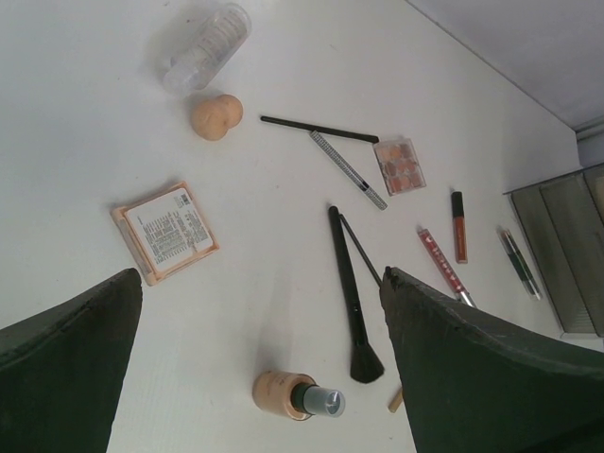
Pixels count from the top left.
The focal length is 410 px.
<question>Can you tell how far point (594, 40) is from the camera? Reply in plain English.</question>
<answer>It's 0.746 m away.</answer>
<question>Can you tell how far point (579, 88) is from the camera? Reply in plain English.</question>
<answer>It's 0.853 m away.</answer>
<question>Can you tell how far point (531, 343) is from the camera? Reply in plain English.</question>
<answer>It's 0.083 m away.</answer>
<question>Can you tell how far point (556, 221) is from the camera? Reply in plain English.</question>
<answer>It's 0.647 m away.</answer>
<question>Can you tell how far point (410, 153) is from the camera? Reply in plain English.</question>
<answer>It's 0.565 m away.</answer>
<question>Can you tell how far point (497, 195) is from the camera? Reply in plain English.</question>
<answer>It's 0.677 m away.</answer>
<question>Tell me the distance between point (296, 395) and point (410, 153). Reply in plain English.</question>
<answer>Just about 0.369 m.</answer>
